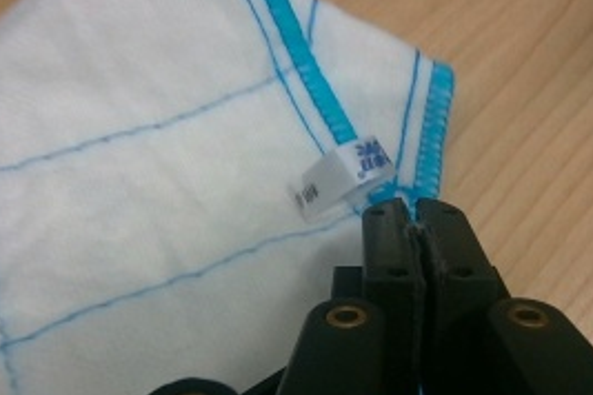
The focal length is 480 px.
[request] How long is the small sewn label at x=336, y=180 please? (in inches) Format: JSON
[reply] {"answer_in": 1.1}
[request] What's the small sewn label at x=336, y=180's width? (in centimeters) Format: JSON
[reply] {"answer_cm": 1.5}
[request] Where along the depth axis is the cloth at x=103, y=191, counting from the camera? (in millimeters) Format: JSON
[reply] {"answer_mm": 122}
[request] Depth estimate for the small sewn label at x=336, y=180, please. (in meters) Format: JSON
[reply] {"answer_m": 0.123}
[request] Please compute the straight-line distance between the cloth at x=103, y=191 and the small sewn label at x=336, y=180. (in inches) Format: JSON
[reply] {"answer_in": 2.3}
